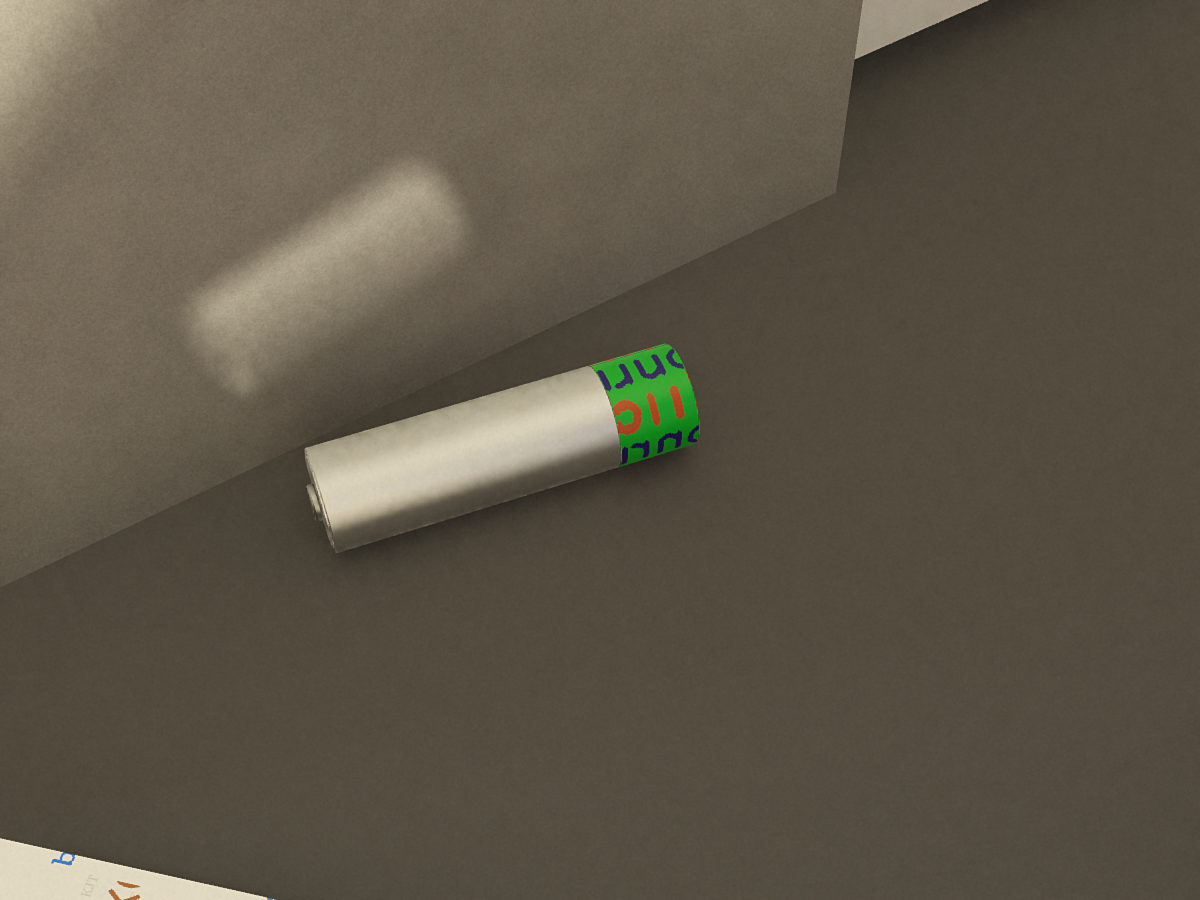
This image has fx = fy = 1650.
Okay, pixel 861,52 versus pixel 444,296: which one's closer to the camera? Answer: Pixel 444,296 is closer.
In this picture, how far from the camera is the battery @ 501,446 in centimeters? Roughly is fine. Answer: 27 cm or so.
How far is the battery @ 501,446 to pixel 652,585 in centimeters? Roughly is fine. Answer: Just about 3 cm.
